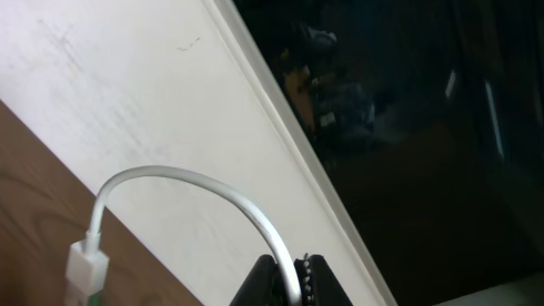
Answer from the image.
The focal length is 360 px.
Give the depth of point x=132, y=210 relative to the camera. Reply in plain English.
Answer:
I'd say 67 cm.
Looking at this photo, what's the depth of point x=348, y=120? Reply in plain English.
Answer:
Estimated at 70 cm.
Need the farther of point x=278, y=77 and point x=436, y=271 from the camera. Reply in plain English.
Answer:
Point x=436, y=271 is farther.
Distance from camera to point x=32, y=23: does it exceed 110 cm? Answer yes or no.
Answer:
No.
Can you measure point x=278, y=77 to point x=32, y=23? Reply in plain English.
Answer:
Estimated: 37 cm.
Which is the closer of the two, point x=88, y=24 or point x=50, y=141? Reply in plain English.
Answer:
Pretty sure it's point x=88, y=24.
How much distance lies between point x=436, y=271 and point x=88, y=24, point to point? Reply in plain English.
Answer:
Just about 88 cm.
